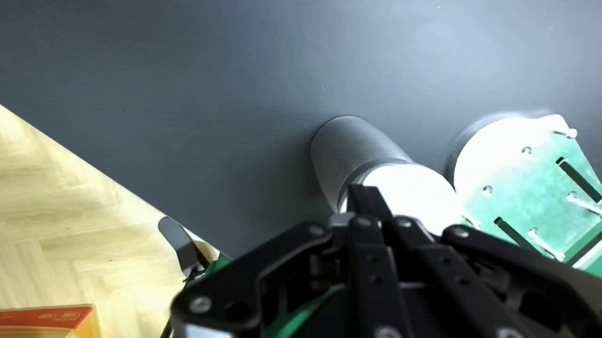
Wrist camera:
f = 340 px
Of the lid at pixel column 413, row 192 and the orange box at pixel column 46, row 322, is the latter farther from the camera? Return a boolean.

true

Roughly how far is the lid at pixel column 413, row 192 from the orange box at pixel column 46, row 322 in the actual scene, in cm? A rough figure will do. Tell me briefly.

Just about 160 centimeters.

Which is at a greater distance from the camera, point column 328, row 152 or point column 463, row 185? Answer in a sentence.

Point column 463, row 185 is the more distant one.

Say the depth of point column 532, row 163. Measure in cm. A rough figure will do. Tell me briefly.

Estimated at 47 centimeters.

